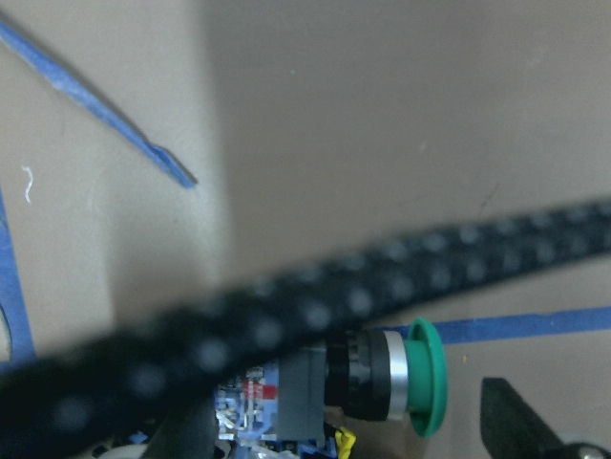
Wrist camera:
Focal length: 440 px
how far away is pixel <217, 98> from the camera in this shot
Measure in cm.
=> 14.7 cm
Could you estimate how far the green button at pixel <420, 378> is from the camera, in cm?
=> 14.0 cm
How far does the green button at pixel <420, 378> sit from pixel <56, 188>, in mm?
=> 135 mm
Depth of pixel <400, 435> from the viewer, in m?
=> 0.181 m
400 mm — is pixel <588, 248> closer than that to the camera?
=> yes
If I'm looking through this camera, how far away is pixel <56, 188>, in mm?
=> 149 mm
